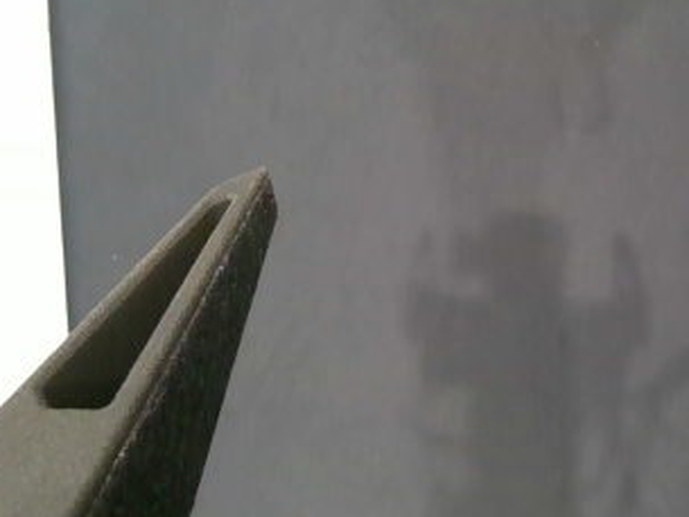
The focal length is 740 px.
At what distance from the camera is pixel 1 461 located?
0.078 meters

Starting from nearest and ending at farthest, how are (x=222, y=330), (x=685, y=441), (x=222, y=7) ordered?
(x=222, y=330), (x=685, y=441), (x=222, y=7)

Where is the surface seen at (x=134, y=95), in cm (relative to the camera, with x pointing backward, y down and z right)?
(-44.1, -9.3, -11.6)

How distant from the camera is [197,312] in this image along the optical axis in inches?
3.80

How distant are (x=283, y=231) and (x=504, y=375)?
0.486 feet

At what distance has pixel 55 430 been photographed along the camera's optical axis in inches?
3.16

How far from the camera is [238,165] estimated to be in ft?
1.411

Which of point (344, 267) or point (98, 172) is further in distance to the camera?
point (98, 172)

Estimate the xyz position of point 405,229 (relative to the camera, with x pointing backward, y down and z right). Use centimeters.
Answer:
(-41.0, -1.6, 3.5)

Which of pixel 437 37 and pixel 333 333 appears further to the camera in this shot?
pixel 333 333

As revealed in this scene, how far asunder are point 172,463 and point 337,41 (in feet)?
1.150

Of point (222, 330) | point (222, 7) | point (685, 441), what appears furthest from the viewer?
point (222, 7)

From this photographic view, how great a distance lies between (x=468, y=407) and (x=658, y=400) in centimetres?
10.5

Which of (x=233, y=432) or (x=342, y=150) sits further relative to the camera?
(x=233, y=432)

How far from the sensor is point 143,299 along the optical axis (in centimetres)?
10.0

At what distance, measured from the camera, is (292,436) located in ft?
1.432

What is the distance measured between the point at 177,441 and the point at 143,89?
1.242 ft

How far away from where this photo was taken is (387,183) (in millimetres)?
410

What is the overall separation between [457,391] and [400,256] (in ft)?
0.270

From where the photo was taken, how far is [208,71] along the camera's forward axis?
1.408 ft

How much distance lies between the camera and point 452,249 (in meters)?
0.405

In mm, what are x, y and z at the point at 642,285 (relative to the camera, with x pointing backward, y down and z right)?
(-380, 15, 162)

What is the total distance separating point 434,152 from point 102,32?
0.660 ft
